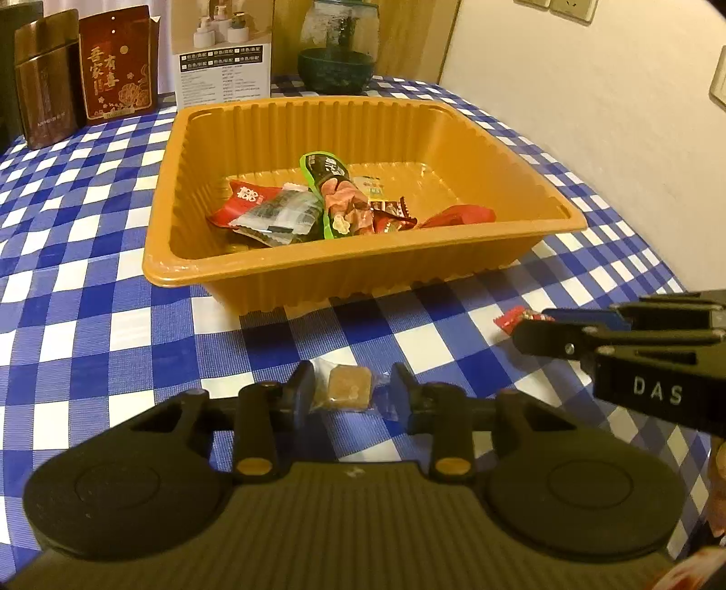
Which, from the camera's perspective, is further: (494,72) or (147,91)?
(494,72)

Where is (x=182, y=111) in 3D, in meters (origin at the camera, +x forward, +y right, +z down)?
(0.230, -0.144, -0.146)

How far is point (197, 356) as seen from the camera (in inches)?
6.45

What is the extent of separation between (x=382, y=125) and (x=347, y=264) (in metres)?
0.201

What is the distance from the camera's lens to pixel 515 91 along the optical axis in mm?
478

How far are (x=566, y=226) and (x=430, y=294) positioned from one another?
0.103m

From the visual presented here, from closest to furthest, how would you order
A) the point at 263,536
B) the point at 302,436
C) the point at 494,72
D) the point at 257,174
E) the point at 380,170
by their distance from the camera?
the point at 263,536, the point at 302,436, the point at 257,174, the point at 380,170, the point at 494,72

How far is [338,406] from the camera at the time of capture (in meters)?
0.152

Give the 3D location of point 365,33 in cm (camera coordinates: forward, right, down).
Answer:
(40.5, 1.7, -38.0)

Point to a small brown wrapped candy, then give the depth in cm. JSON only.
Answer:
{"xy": [348, 389], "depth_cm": 15.2}

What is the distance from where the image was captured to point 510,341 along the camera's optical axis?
198 mm

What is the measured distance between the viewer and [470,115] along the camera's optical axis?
511mm

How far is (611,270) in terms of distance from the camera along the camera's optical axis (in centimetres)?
27.6

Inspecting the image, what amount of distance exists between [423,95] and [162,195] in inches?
21.66

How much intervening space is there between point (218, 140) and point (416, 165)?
0.646 feet

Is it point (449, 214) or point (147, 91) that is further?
point (147, 91)

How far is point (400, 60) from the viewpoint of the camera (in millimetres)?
570

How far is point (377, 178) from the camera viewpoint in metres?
0.304
